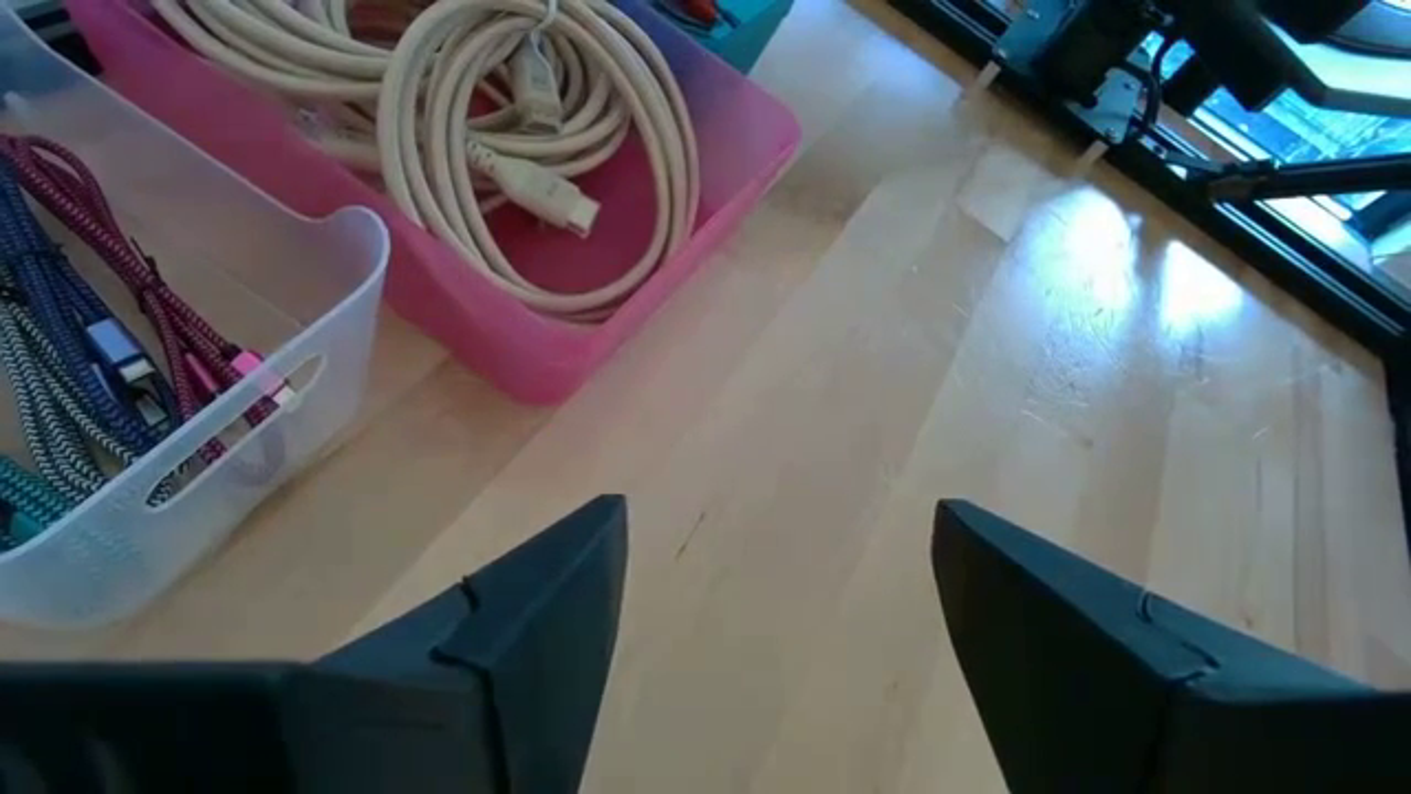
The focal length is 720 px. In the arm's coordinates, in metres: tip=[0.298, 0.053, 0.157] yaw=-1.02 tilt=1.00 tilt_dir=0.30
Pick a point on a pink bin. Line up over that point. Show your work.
Pink bin: pixel (536, 353)
Spot straight below the gripper: (561, 723)
Offset right in the picture ~ -0.032 m
Offset up in the picture ~ 0.111 m
Picture right, in the arm's axes = (cos(yaw), sin(yaw)) = (cos(-1.02), sin(-1.02)) = (0.523, -0.852)
Picture up, in the arm's axes = (-sin(yaw), cos(yaw)) = (0.852, 0.523)
Move = offset right * picture right + offset up * picture up = -0.032 * (0.523, -0.852) + 0.111 * (0.852, 0.523) = (0.078, 0.085) m
New position = tip + move = (0.298, 0.053) + (0.078, 0.085) = (0.376, 0.138) m
Length of the move = sqrt(0.078**2 + 0.085**2) = 0.115 m
Lined up before the move (within 0.02 m)? 0.115 >= 0.02, so no
